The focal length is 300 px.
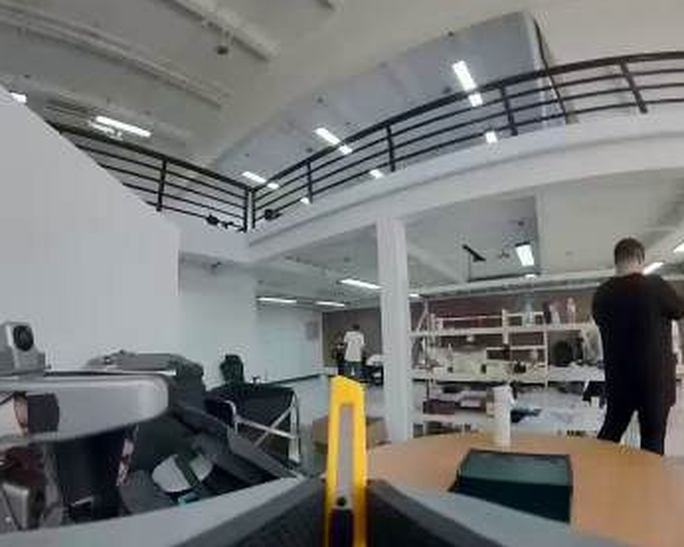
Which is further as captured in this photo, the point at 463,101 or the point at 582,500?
the point at 463,101

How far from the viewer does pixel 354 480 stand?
9.7 centimetres

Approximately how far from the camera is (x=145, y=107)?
4.492 metres

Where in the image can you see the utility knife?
(341, 494)

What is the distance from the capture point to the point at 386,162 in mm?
3273

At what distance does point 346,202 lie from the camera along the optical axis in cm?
316.1

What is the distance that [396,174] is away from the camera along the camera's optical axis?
2867mm

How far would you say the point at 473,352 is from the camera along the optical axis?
2550 millimetres

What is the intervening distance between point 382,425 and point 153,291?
2.292 m

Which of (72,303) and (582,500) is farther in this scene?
(72,303)

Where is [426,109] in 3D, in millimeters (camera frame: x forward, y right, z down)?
(3017, 876, -1773)

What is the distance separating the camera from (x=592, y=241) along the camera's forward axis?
11.074 feet

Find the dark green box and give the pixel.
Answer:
(514,480)

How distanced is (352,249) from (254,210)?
152.8 cm

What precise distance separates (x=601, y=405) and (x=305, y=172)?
13.769 ft

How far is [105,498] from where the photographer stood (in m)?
0.138

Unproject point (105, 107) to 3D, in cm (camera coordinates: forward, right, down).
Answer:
(403.3, -386.1, -290.7)

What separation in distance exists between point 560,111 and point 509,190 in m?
1.105

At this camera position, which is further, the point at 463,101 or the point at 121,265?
the point at 463,101
